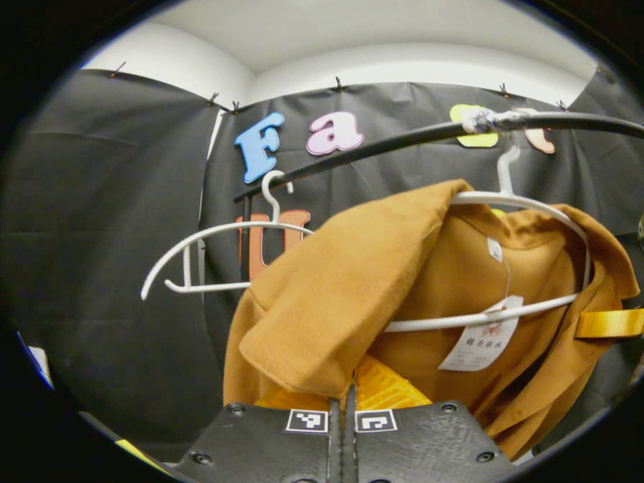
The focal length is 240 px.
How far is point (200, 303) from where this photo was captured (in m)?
0.77

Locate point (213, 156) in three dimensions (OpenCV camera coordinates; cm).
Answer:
(-48.3, -42.1, 87.4)

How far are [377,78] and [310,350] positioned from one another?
3.717ft

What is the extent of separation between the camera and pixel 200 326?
74.3cm

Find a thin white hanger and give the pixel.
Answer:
(518,200)

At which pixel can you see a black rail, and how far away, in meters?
[389, 143], 0.182 meters

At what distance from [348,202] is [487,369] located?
2.088 feet

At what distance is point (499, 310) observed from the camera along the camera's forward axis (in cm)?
12.5

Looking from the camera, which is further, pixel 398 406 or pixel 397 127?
pixel 397 127

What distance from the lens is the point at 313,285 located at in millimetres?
103

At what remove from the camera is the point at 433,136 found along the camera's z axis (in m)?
0.15

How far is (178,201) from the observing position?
739 millimetres

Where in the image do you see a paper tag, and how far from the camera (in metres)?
[481,336], 0.128 metres

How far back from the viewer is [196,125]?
30.90 inches

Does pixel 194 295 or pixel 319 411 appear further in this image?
pixel 194 295

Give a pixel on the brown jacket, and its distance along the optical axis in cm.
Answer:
(345, 301), 9.3 cm

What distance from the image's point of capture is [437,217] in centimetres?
11.3

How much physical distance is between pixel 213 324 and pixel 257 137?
86.4 cm

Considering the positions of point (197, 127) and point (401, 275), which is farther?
point (197, 127)

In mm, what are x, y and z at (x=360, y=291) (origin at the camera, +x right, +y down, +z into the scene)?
(16, 24, 95)

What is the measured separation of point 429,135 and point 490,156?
66.2 centimetres
